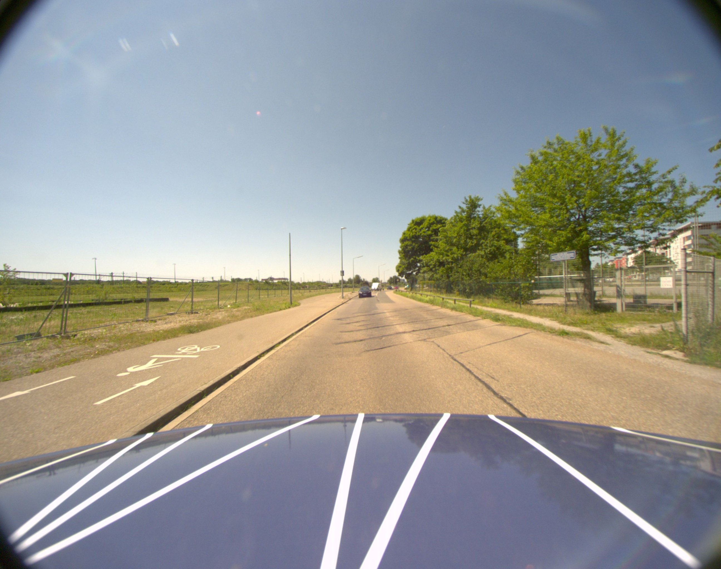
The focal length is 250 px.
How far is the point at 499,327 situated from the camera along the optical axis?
929cm

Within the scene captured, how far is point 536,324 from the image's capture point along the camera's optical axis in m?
9.92

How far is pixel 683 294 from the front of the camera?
16.3ft

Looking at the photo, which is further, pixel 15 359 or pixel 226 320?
pixel 226 320

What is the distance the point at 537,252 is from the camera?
15.1m

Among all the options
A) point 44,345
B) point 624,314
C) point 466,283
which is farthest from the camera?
point 466,283

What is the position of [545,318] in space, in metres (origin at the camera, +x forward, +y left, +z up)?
(10.68, -7.74, -1.32)

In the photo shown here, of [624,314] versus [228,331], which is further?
[624,314]

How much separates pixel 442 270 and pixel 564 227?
20566 millimetres

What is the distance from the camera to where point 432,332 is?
8.59 meters

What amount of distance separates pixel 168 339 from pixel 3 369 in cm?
279

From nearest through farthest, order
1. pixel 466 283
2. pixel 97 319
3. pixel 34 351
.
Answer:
pixel 34 351
pixel 97 319
pixel 466 283

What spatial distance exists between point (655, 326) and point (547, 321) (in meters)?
3.00

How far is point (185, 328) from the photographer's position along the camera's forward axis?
980 cm

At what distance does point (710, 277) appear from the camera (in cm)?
584

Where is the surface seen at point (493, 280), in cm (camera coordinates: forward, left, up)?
(1746, -907, 48)

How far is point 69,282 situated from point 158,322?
4648 mm

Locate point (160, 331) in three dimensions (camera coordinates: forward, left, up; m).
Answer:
(9.48, 7.52, -1.65)

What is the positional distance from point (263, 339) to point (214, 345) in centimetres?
131

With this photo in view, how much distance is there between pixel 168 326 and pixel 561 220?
18607mm

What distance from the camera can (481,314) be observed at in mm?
11704

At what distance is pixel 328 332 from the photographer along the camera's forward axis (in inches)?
363

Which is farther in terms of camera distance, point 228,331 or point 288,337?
point 228,331
